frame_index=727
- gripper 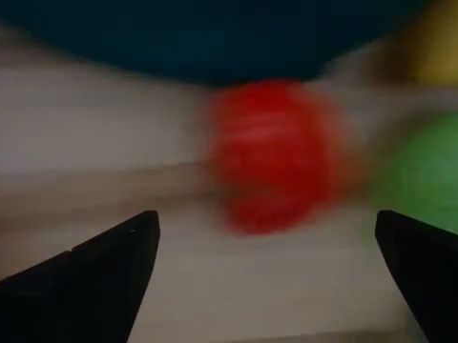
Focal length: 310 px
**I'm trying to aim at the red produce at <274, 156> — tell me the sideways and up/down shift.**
1 millimeter right; 25 millimeters up

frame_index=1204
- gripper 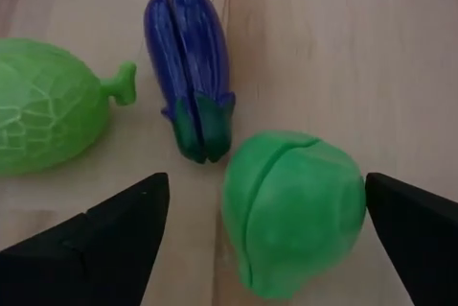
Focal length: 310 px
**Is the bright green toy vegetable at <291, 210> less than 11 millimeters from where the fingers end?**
No

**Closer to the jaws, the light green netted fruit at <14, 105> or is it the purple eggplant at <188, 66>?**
The purple eggplant

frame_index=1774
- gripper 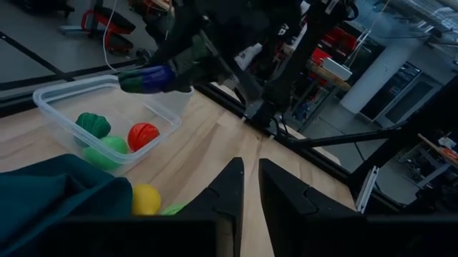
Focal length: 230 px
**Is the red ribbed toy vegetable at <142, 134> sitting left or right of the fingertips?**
Left

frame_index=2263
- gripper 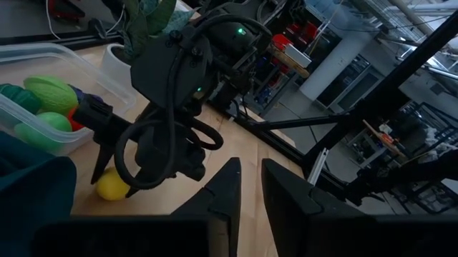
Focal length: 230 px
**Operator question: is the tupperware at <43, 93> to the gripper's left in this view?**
Yes

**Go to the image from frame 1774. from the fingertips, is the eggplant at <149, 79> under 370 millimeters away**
Yes

